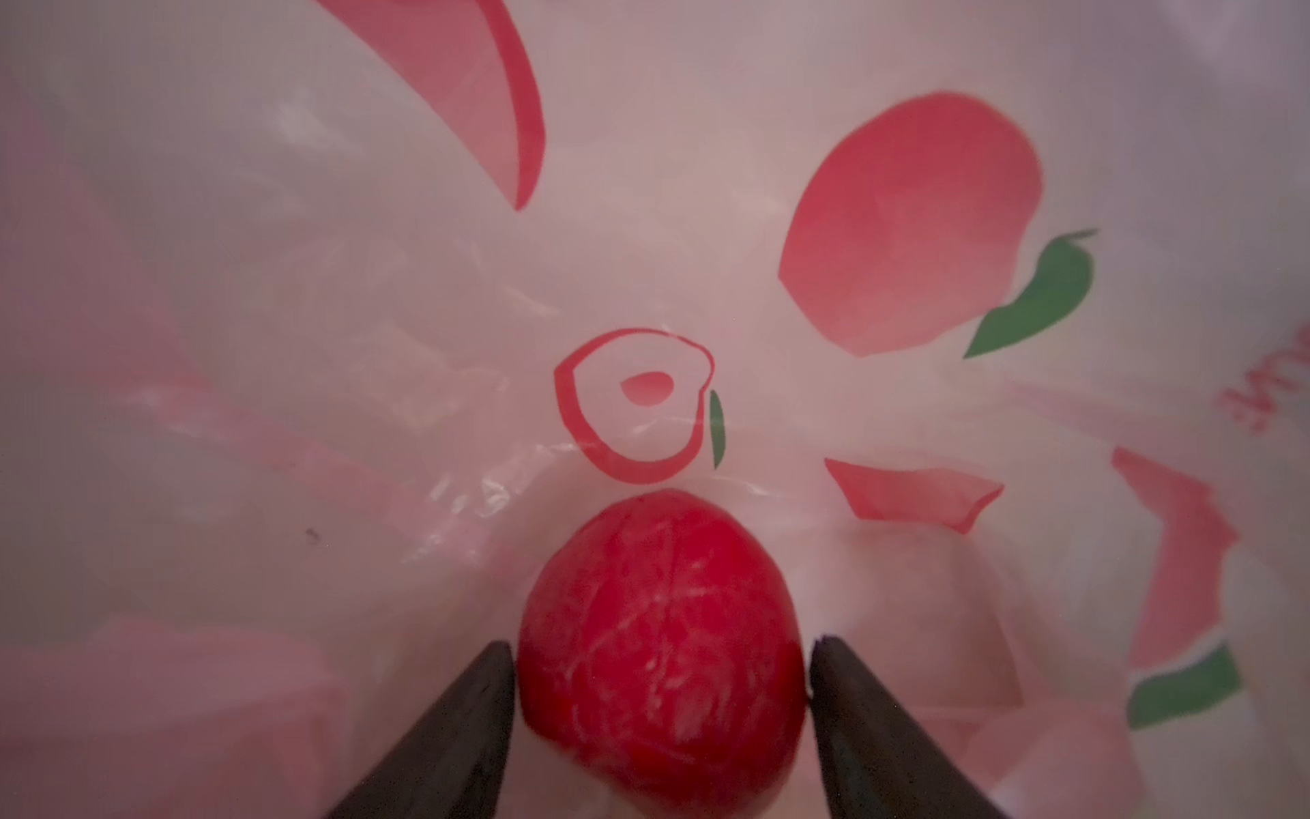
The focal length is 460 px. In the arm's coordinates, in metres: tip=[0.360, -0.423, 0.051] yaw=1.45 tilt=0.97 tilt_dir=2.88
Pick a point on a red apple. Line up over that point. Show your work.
Red apple: at (658, 624)
Where the gripper would land: (659, 664)
Error right in the image ≈ -0.004 m
Error up in the image ≈ 0.006 m
Image right, in the arm's axes = (cos(yaw), sin(yaw)) = (cos(1.45), sin(1.45)) = (0.121, 0.993)
Image up, in the arm's axes = (-sin(yaw), cos(yaw)) = (-0.993, 0.121)
Move = error right · image right + error up · image up = -0.004 · (0.121, 0.993) + 0.006 · (-0.993, 0.121) = (-0.006, -0.003) m
Goal = tip + move = (0.360, -0.423) + (-0.006, -0.003) = (0.354, -0.426) m
Distance to move = √((-0.006)² + (-0.003)²) = 0.007 m
Already lined up (within 0.02 m)? 0.007 < 0.02, so yes
